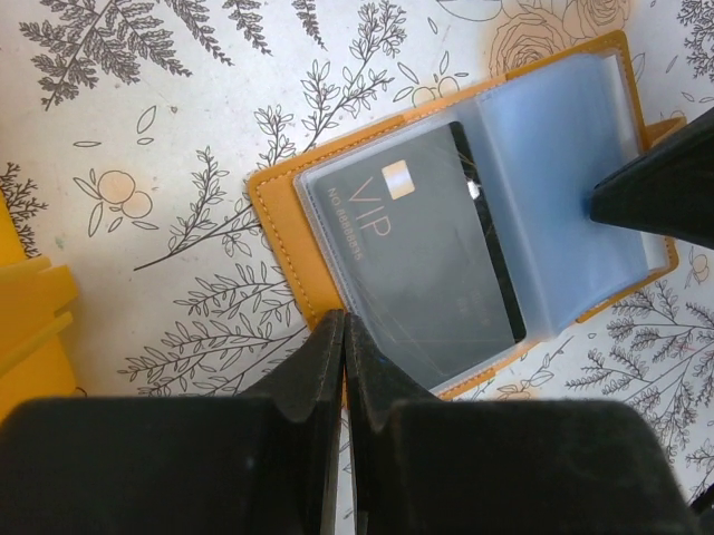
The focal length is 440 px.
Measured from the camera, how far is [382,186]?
14.7cm

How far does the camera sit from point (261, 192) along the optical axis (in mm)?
141

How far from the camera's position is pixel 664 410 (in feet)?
0.69

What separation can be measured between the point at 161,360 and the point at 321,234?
0.07 m

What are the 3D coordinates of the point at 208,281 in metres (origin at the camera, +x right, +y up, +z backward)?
(-0.045, -0.003, -0.140)

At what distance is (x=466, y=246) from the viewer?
0.16 m

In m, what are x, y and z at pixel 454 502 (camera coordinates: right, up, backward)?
(0.007, -0.016, -0.029)

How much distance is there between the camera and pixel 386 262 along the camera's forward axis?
150mm

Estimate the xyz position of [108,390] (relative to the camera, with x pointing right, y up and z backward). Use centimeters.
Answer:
(-7.5, -3.7, -13.6)

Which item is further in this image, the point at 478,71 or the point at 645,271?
the point at 645,271

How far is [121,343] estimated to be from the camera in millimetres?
135

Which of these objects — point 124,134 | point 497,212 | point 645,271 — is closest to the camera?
point 124,134

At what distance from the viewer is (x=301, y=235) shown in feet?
0.48

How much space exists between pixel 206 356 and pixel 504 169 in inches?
4.68

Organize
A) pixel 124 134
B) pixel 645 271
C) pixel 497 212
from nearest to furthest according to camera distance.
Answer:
1. pixel 124 134
2. pixel 497 212
3. pixel 645 271

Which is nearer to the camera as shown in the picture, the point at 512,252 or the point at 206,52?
the point at 206,52

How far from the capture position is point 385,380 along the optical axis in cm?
8.8

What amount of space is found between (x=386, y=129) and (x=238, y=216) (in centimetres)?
5.8

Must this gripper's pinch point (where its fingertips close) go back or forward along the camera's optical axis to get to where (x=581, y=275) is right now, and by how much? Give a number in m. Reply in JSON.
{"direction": "forward", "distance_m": 0.020}

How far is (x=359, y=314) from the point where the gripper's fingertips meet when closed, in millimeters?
7

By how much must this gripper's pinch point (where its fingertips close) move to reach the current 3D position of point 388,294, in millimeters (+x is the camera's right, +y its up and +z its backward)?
(16, 10, -2)

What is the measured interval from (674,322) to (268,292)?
19.2cm

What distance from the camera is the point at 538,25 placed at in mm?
164

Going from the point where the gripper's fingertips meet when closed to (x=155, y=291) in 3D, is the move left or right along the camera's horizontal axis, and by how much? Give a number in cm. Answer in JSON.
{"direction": "left", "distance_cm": 5.9}

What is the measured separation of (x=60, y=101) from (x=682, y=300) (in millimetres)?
261

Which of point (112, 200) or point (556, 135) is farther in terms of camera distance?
point (556, 135)
